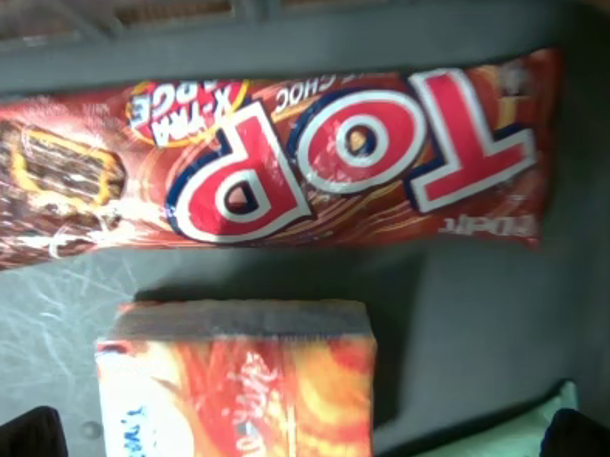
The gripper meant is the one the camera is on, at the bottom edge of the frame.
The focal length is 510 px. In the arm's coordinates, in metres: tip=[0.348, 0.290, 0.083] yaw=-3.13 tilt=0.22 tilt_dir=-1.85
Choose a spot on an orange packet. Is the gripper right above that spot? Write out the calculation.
Orange packet: at (236, 377)
Where the gripper would land: (287, 359)
Gap right in the image ≈ -0.013 m
Gap up in the image ≈ -0.006 m
Image right, in the arm's axes = (cos(yaw), sin(yaw)) = (cos(-3.13), sin(-3.13)) = (-1.000, -0.012)
Image up, in the arm's axes = (-sin(yaw), cos(yaw)) = (0.012, -1.000)
Move = gap right * image right + gap up * image up = -0.013 * (-1.000, -0.012) + (-0.006) * (0.012, -1.000) = (0.013, 0.006) m
Goal = tip + move = (0.348, 0.290) + (0.013, 0.006) = (0.361, 0.296) m
Distance to move = sqrt(0.013^2 + 0.006^2) = 0.014 m
Lined up (within 0.02 m)? 0.014 < 0.02, so yes
